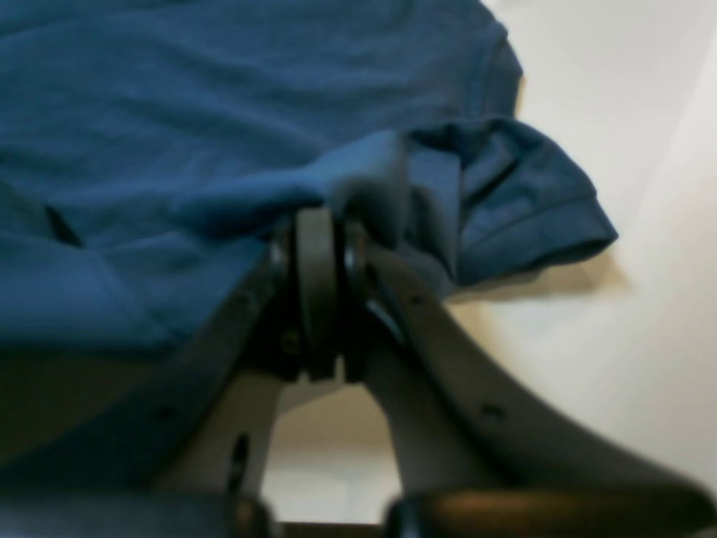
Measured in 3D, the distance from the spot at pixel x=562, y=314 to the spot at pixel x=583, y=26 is 16.8 centimeters.
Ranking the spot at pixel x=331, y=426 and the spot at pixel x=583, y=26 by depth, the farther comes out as the spot at pixel x=583, y=26.
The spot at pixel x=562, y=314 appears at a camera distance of 22.2 centimeters.
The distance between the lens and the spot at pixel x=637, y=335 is 22.7 centimeters.
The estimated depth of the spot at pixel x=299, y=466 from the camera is 19.8 centimeters.
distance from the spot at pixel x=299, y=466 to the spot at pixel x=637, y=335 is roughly 18.9 centimeters
